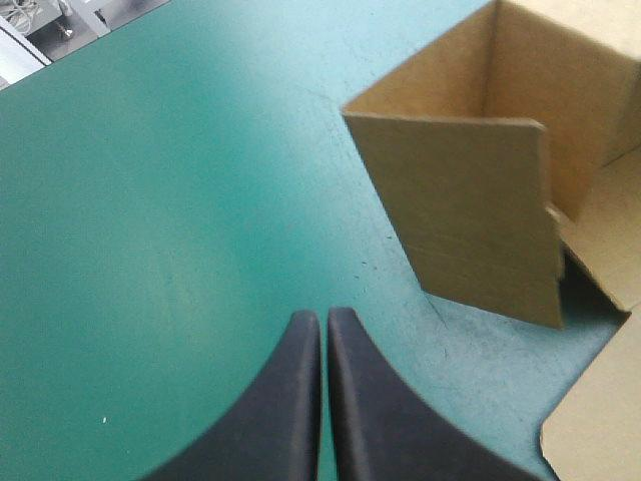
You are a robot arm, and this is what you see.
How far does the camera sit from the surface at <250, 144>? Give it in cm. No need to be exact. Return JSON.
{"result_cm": 51}
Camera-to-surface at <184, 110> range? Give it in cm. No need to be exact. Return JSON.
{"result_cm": 55}
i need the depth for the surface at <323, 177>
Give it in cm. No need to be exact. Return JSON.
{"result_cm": 46}
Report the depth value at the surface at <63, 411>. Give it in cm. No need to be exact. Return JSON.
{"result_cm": 44}
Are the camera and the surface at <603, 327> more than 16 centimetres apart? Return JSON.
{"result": true}
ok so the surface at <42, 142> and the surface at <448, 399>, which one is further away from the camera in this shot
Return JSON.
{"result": "surface at <42, 142>"}
